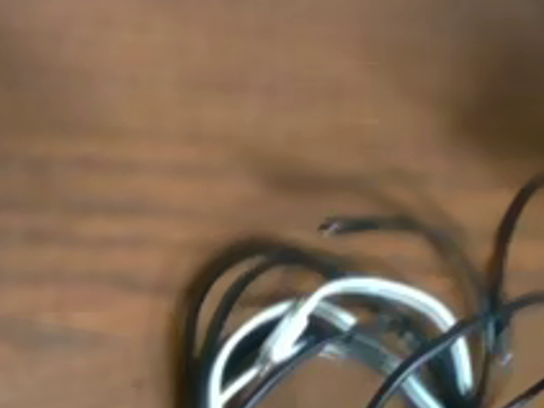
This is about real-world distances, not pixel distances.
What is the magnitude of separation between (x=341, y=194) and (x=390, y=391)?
88 millimetres

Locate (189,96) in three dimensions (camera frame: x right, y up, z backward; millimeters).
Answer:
(-30, 41, -351)

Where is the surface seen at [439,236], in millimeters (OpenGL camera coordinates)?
(80, -15, -395)

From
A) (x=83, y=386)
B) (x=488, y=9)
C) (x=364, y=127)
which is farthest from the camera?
(x=488, y=9)

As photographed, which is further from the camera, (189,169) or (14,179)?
(189,169)

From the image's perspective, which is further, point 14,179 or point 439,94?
point 439,94

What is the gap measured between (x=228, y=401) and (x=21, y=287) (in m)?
0.080

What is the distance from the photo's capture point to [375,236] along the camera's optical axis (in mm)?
377

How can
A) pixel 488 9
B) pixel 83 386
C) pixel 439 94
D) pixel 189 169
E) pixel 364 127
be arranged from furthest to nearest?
pixel 488 9 > pixel 439 94 > pixel 364 127 > pixel 189 169 > pixel 83 386

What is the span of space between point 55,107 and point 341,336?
136mm

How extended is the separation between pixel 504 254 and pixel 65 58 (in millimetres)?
219

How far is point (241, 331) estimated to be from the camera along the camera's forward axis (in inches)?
12.53

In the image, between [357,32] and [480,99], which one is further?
[480,99]

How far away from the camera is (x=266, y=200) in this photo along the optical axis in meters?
0.355

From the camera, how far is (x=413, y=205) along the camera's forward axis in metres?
0.393

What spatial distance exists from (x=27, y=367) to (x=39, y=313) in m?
0.019

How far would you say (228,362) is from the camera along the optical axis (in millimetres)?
316

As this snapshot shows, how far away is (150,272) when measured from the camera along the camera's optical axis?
32.3 centimetres

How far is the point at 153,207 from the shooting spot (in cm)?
33.1

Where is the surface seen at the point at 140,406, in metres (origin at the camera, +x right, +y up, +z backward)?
(-0.045, -0.072, -0.308)

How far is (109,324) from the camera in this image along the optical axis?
0.311 metres

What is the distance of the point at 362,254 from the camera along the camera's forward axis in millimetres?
371

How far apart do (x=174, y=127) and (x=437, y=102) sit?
0.140 meters
